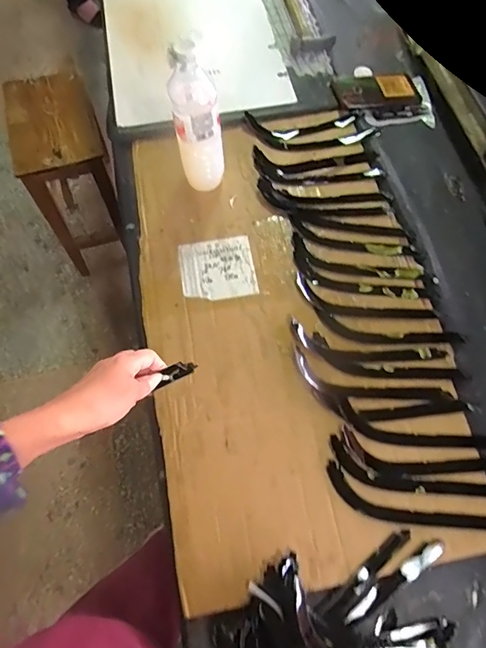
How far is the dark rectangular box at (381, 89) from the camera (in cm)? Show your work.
Endpoints: (334, 95), (417, 91)
True size ≈ 15.0 cm
Size in the image = √((417 − 334)² + (95 − 91)²) = 83 px
Focal length ≈ 430 px
Depth = focal length × true size ÷ size in the image = 430 × 15.0 ÷ 83 = 77.7 cm
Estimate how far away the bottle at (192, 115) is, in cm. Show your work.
Endpoints: (182, 39), (211, 191)
True size ≈ 21.9 cm
Size in the image = √((211 − 182)² + (191 − 39)²) = 155 px
Depth = focal length × true size ÷ size in the image = 430 × 21.9 ÷ 155 = 60.8 cm
